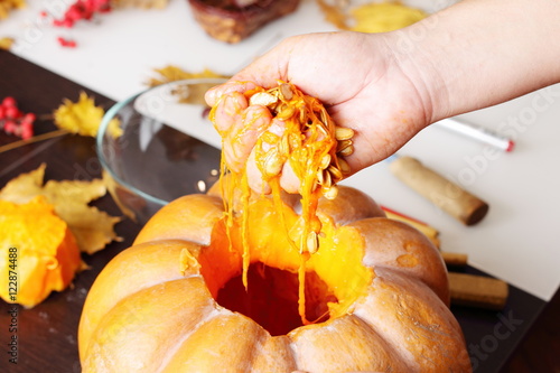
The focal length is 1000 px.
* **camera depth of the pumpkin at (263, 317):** 0.72 m
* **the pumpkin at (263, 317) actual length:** 0.24 m
